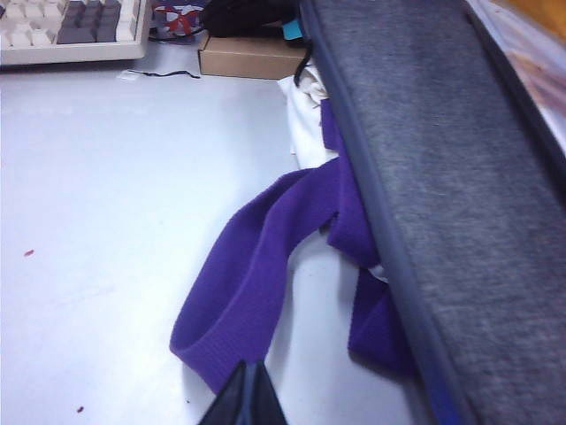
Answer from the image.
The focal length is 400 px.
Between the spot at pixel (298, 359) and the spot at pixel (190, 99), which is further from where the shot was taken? The spot at pixel (190, 99) is farther.
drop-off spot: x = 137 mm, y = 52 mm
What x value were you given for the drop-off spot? 137 mm
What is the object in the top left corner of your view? A keyboard.
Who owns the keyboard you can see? I can't tell from the photo.
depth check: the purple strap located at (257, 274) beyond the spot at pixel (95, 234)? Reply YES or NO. NO
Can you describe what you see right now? A purple strip of fabric lies on a white surface beside a large dark grey object, with part of a keyboard and a brown cardboard box in the background.
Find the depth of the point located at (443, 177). I'd say 207 mm.
